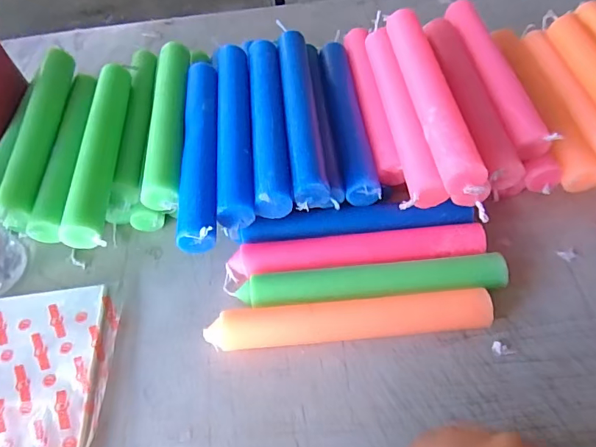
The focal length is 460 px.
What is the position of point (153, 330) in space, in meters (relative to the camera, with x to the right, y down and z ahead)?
(-0.113, 0.083, 0.356)

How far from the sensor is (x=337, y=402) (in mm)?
316

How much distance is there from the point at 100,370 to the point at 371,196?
244 millimetres

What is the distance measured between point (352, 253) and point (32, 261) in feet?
0.925

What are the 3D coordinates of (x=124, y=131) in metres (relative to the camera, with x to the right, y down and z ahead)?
(-0.157, -0.084, 0.415)

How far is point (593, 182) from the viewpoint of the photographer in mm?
362

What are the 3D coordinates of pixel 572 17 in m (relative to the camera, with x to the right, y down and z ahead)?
(0.258, -0.194, 0.429)

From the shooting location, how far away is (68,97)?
1.483ft

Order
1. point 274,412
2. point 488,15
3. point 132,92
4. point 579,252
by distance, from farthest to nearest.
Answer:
point 488,15 → point 132,92 → point 579,252 → point 274,412

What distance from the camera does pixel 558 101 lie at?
40.4 centimetres

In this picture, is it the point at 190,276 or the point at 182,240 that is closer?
the point at 182,240

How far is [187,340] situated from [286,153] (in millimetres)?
164

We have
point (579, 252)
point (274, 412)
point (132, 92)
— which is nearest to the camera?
point (274, 412)

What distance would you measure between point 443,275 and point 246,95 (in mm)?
228

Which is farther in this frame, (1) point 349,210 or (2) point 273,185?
(1) point 349,210

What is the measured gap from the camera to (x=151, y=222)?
0.395 m

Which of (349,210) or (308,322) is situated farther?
(349,210)

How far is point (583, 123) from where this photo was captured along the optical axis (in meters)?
0.386

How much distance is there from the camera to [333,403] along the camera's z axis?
31.6cm

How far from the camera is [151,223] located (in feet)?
1.297

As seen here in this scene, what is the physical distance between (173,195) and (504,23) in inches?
17.77

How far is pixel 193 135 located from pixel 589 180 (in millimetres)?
320

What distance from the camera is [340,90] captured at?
1.431 feet
